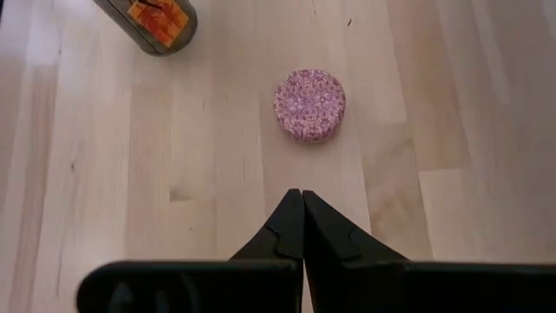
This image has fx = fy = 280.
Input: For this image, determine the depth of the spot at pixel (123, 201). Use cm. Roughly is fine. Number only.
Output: 28
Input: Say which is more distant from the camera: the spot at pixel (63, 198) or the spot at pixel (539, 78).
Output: spot at pixel (63, 198)
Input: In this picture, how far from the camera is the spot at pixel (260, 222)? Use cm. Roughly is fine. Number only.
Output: 26
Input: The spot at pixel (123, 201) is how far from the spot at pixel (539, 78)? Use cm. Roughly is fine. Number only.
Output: 41
